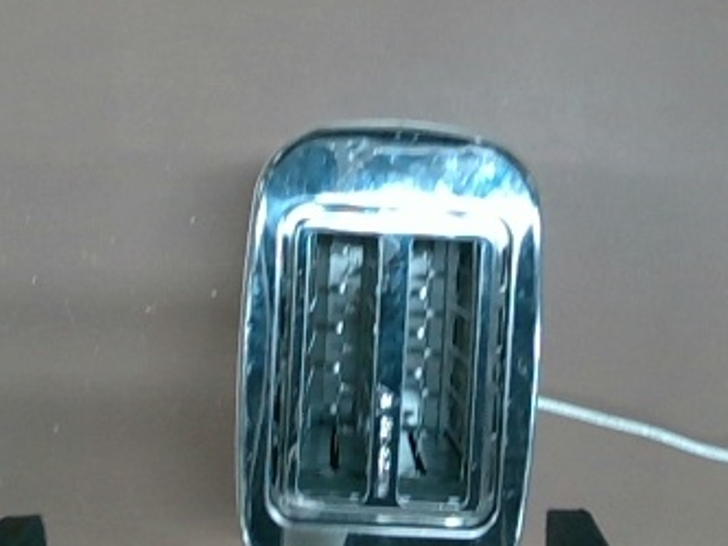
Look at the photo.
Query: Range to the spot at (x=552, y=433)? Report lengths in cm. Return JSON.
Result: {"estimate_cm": 62.5}
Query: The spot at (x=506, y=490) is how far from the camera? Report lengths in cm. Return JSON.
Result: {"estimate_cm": 44.7}
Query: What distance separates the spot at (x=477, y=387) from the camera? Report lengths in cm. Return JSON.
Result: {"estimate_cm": 44.5}
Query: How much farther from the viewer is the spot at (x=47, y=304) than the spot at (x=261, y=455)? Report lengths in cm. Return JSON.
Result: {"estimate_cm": 16.9}
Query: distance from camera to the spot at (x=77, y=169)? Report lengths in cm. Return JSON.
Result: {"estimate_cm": 60.4}
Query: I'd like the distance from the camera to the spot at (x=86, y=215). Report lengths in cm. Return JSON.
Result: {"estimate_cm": 60.6}
